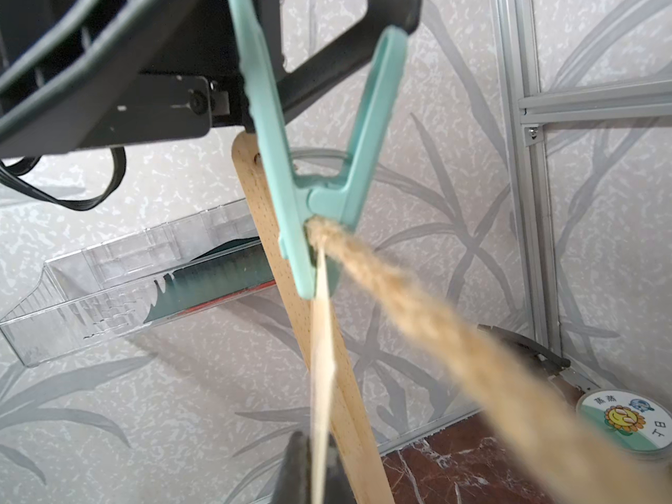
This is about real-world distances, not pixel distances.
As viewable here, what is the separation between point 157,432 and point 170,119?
0.532 meters

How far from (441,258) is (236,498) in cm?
48.9

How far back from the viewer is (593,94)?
39.0cm

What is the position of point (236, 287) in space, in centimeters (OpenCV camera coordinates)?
(-10.8, 3.5, 36.9)

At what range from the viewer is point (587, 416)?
16.66 inches

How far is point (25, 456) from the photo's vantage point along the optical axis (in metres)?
0.466

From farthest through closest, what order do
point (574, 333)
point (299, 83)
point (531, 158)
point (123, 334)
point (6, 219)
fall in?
point (574, 333) → point (531, 158) → point (6, 219) → point (123, 334) → point (299, 83)

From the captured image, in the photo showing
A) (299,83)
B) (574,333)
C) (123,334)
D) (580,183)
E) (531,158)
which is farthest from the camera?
(574,333)

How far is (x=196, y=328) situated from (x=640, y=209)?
560 millimetres

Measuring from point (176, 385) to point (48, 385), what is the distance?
16.5 cm

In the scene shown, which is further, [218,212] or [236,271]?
[218,212]

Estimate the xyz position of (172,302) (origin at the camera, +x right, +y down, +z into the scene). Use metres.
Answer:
(-0.176, 0.051, 0.364)

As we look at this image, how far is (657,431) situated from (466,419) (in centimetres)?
22.4

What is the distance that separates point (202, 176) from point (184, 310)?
6.50 inches

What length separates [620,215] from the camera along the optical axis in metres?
0.447

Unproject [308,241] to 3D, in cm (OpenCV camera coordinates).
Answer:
(-0.8, -0.3, 10.2)

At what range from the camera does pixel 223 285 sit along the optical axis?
1.224 ft

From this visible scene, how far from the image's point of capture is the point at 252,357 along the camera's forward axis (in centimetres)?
51.8

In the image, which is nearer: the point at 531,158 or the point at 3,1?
the point at 3,1

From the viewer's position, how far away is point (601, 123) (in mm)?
426

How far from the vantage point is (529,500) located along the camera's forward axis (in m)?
0.442

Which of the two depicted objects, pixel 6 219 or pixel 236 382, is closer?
pixel 6 219

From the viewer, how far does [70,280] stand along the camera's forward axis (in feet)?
1.376
